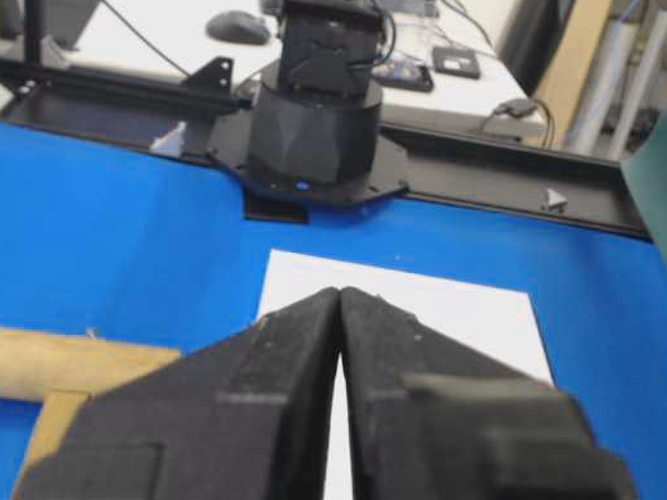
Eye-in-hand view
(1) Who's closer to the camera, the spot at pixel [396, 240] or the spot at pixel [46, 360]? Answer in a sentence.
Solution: Comparing how far the spot at pixel [396, 240] and the spot at pixel [46, 360] are from the camera, the nearer is the spot at pixel [46, 360].
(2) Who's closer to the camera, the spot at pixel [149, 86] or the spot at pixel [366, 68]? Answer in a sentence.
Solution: Comparing how far the spot at pixel [149, 86] and the spot at pixel [366, 68] are from the camera, the nearer is the spot at pixel [366, 68].
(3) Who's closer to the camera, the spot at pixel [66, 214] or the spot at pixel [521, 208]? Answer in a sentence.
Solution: Comparing how far the spot at pixel [66, 214] and the spot at pixel [521, 208] are from the camera, the nearer is the spot at pixel [66, 214].
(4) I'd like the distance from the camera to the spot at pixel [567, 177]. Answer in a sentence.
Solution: In this image, the depth of the spot at pixel [567, 177] is roughly 93.9 cm.
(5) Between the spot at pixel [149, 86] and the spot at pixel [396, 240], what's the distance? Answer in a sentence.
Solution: The distance separating the spot at pixel [149, 86] and the spot at pixel [396, 240] is roughly 36.5 cm.
